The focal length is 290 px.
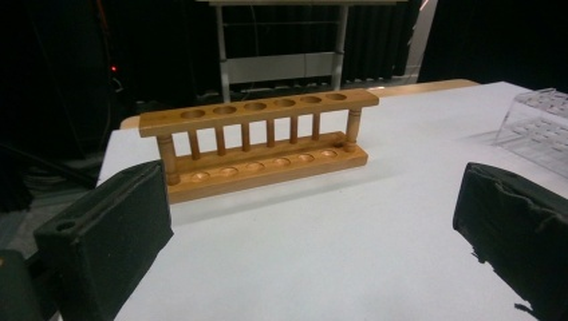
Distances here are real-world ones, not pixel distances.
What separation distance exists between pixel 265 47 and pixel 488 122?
1822 mm

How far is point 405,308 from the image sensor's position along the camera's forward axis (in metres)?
0.203

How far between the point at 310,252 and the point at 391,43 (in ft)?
8.543

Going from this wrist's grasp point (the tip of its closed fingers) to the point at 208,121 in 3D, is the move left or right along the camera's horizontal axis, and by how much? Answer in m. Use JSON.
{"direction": "left", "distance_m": 0.078}

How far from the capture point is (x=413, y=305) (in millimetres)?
205

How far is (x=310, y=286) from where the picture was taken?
21.6 centimetres

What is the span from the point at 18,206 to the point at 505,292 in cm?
153.9

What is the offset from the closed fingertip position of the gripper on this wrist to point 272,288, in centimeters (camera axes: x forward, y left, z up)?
(10.1, 1.8, -8.7)

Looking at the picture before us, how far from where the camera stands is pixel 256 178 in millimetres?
314

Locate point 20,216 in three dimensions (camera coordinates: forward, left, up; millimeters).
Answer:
(1133, 1033, -216)

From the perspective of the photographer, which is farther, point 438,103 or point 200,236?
point 438,103

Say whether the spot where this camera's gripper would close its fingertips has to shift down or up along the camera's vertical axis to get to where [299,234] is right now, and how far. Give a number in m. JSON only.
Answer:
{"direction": "down", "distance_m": 0.058}

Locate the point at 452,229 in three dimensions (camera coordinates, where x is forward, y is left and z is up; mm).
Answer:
(268, -156, -64)

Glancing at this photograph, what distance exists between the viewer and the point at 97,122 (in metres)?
1.301

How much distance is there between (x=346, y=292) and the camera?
0.698 ft

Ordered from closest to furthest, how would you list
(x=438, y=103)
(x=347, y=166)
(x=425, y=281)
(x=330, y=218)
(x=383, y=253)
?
(x=425, y=281), (x=383, y=253), (x=330, y=218), (x=347, y=166), (x=438, y=103)

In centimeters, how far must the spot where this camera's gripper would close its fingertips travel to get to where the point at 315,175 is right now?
22.6

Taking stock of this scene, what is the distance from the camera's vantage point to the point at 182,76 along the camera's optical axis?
64.13 inches

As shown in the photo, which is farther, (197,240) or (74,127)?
(74,127)

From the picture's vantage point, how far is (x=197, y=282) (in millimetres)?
217

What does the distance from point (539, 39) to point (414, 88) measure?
2.588 feet

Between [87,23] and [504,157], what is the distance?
4.553 ft

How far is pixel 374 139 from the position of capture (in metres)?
0.413

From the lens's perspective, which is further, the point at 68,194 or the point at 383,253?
the point at 68,194

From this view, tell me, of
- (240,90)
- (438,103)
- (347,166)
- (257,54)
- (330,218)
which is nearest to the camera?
(330,218)

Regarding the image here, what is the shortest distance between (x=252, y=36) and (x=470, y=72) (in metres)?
1.324

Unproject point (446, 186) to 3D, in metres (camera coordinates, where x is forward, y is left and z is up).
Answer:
(0.323, -0.182, -0.029)
